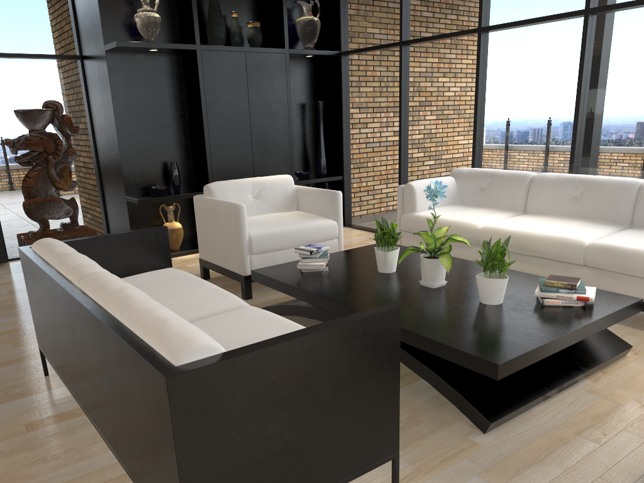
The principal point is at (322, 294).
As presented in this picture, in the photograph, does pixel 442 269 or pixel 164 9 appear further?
pixel 164 9

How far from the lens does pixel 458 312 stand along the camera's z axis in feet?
9.47

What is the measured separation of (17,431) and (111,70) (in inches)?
156

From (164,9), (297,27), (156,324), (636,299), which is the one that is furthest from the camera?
(297,27)

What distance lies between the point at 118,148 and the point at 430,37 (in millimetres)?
3254

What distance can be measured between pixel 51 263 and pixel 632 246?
3279 mm

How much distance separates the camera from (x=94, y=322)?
1.87 m

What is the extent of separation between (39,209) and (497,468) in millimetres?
4910

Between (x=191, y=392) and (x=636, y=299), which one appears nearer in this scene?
(x=191, y=392)

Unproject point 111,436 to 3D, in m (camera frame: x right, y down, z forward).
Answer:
(-0.78, 0.52, 2.04)

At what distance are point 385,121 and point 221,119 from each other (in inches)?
71.1

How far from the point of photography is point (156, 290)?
2.91 metres

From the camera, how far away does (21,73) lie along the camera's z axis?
5629mm

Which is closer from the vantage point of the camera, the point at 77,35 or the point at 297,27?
the point at 77,35

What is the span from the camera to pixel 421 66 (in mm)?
5601

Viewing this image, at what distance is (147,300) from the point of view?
5.93 ft

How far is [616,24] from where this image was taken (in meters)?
4.08

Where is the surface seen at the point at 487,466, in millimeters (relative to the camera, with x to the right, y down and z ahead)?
(656, 685, 2207)

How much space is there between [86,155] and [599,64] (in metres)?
5.12

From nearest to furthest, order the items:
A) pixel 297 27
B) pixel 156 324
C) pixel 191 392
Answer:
pixel 191 392, pixel 156 324, pixel 297 27

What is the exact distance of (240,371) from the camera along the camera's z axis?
59.0 inches

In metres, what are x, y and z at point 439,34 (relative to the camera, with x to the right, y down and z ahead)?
(1.13, -2.51, 5.34)

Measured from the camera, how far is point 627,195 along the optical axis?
3.91m
